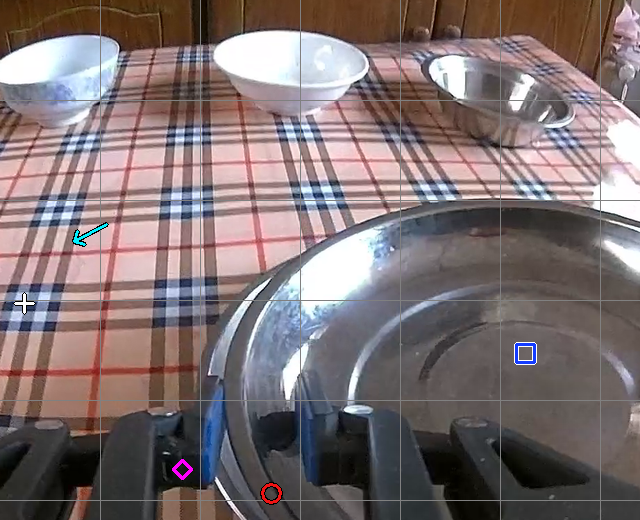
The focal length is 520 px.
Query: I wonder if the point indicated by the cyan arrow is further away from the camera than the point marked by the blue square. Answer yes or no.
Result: yes
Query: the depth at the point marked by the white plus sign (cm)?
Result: 29.0
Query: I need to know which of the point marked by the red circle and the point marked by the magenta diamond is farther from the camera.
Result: point marked by the red circle
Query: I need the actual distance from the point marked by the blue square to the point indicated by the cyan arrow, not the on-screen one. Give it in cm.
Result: 29.7
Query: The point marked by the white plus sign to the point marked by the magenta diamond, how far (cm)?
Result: 25.0
